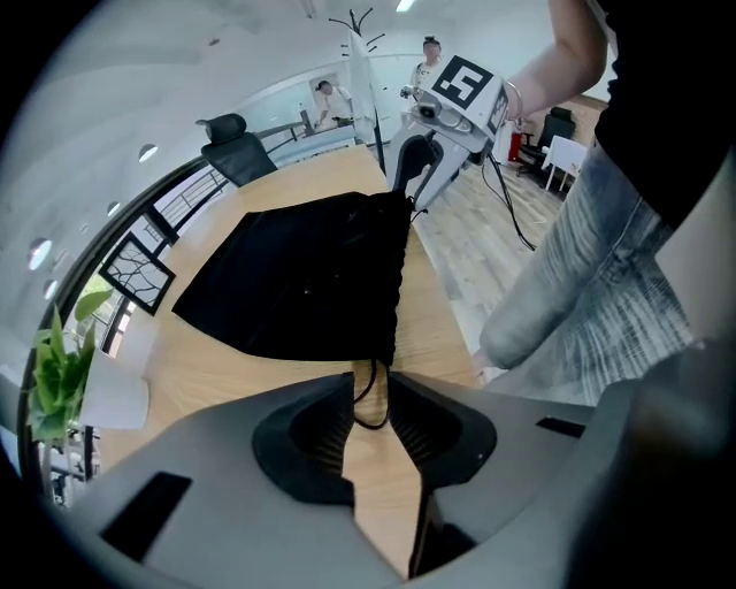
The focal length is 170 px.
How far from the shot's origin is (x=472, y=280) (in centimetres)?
107.3

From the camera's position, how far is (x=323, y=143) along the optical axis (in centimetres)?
104.1

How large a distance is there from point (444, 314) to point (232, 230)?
1.302 ft

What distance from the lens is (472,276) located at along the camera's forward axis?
1.087 m

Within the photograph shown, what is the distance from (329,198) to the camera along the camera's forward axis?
10.16 inches

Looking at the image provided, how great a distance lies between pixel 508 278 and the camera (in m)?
1.022

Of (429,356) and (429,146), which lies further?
(429,146)

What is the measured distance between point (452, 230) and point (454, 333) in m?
1.523

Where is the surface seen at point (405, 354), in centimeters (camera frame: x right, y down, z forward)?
(2.6, 4.6, 11.6)

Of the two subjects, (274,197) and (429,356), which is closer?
(429,356)

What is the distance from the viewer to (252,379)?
0.123m

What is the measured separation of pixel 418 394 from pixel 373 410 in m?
0.046

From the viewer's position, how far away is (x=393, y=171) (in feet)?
0.684

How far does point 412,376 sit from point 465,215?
5.977 feet

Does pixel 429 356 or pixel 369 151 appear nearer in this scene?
pixel 429 356

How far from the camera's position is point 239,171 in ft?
2.090

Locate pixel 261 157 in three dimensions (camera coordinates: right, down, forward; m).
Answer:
(-0.633, -0.789, 0.782)

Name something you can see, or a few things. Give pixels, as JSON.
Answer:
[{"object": "office chair", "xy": [236, 143]}]
